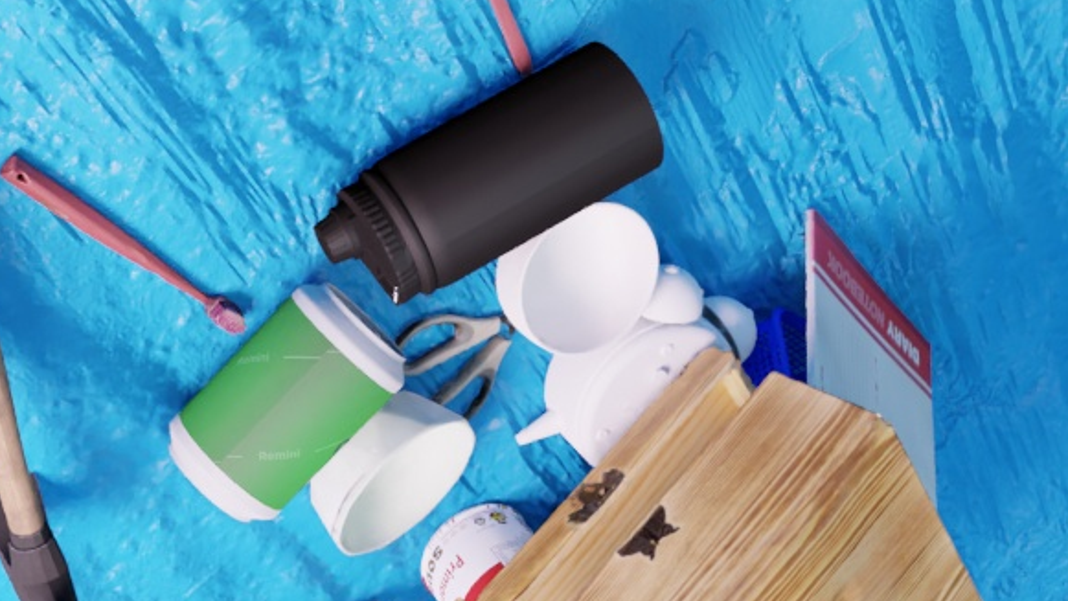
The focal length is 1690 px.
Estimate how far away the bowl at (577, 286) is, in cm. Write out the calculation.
Edges: (511, 324), (656, 241)
Physical size across the view: about 10.7 cm
Size in pixels = sqrt((656 - 511)^2 + (324 - 241)^2) = 167 px
Depth = focal length * physical size / size in pixels = 1690 * 10.7 / 167 = 108.3 cm
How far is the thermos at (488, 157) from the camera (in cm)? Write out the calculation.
Edges: (327, 258), (638, 82)
Physical size across the view: about 21.2 cm
Size in pixels = sqrt((638 - 327)^2 + (258 - 82)^2) = 357 px
Depth = focal length * physical size / size in pixels = 1690 * 21.2 / 357 = 100.4 cm
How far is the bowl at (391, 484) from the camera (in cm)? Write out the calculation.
Edges: (458, 413), (332, 540)
Physical size across the view: about 11.6 cm
Size in pixels = sqrt((458 - 332)^2 + (540 - 413)^2) = 179 px
Depth = focal length * physical size / size in pixels = 1690 * 11.6 / 179 = 109.5 cm
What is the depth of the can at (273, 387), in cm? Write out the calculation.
Edges: (368, 318), (198, 491)
Physical size across the view: about 14.8 cm
Size in pixels = sqrt((368 - 198)^2 + (491 - 318)^2) = 243 px
Depth = focal length * physical size / size in pixels = 1690 * 14.8 / 243 = 102.9 cm
